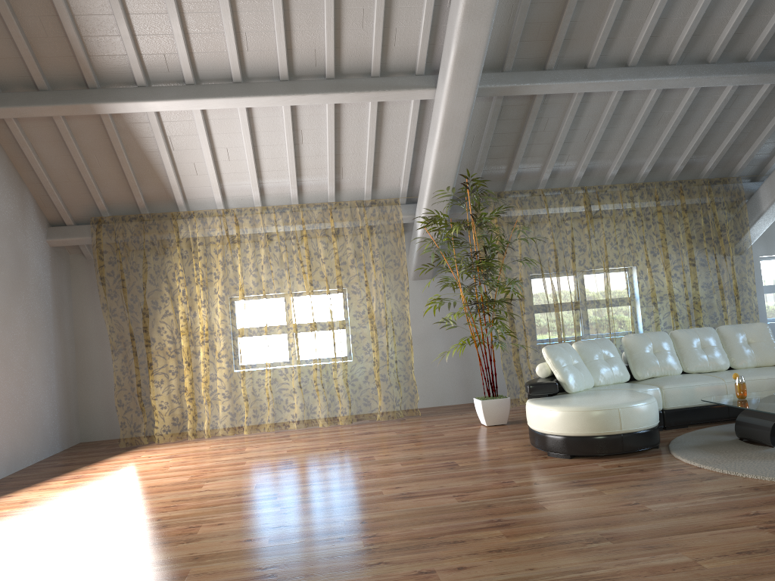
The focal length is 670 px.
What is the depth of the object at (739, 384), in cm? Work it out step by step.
Edges: (737, 372), (741, 399)
Real size ≈ 20.1 cm
Apparent size = √((741 − 737)² + (399 − 372)²) = 27 px
Distance from the camera = focal length × real size ÷ apparent size = 670 × 20.1 ÷ 27 = 498.8 cm
